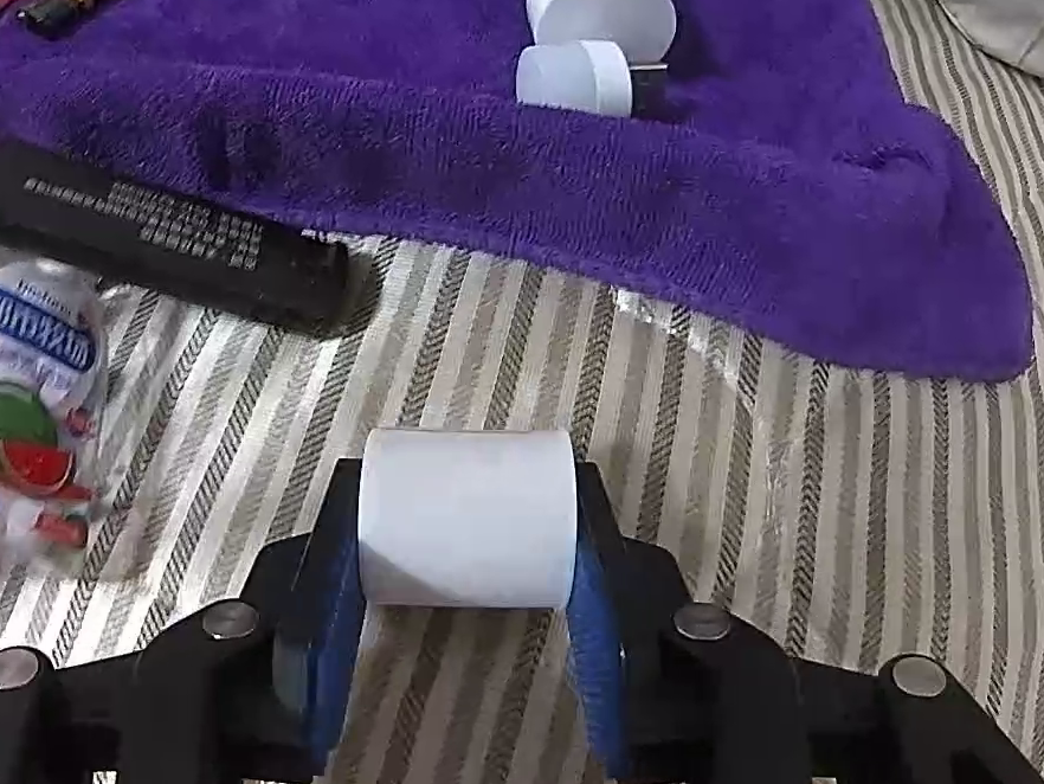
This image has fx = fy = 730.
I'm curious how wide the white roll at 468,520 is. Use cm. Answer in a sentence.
Edge to edge, the white roll at 468,520 spans 3 centimeters.
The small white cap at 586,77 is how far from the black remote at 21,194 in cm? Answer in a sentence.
The 3D distance between the black remote at 21,194 and the small white cap at 586,77 comes to 12 centimeters.
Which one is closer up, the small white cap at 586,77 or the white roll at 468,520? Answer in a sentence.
Comparing the small white cap at 586,77 with the white roll at 468,520, the nearer to the camera is the white roll.
